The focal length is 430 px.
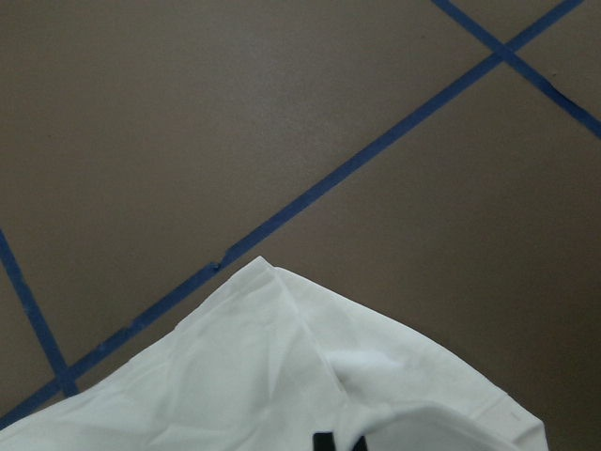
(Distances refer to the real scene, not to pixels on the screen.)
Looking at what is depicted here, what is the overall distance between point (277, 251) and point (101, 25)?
0.279 meters

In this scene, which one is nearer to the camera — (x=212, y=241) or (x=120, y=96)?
(x=212, y=241)

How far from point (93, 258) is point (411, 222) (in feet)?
0.755

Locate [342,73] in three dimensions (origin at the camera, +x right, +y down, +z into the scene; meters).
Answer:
(0.032, -0.118, 0.342)

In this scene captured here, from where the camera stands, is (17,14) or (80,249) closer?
(80,249)

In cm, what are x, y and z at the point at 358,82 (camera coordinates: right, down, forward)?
(4.4, -11.0, 33.7)

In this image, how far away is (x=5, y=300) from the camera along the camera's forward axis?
31.8 centimetres

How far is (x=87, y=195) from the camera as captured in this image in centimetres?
33.8

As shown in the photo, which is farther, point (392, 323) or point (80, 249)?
point (80, 249)

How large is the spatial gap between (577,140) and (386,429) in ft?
0.753

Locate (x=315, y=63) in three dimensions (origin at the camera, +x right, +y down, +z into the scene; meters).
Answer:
(0.011, -0.129, 0.349)

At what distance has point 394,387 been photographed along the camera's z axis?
25.8 centimetres

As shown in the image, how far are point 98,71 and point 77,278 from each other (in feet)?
0.607

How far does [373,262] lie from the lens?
28.8 centimetres

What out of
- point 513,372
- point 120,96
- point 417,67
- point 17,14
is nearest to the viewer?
point 513,372

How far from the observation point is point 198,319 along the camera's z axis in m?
0.288

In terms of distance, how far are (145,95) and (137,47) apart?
53 millimetres

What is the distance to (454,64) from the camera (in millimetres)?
330

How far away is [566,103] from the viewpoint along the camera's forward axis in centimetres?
30.6

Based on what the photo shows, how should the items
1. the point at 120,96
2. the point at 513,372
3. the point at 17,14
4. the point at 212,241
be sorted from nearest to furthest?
the point at 513,372 < the point at 212,241 < the point at 120,96 < the point at 17,14

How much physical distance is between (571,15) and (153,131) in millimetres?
337

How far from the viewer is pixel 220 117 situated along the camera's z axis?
0.344 m

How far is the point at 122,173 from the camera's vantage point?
0.340 meters
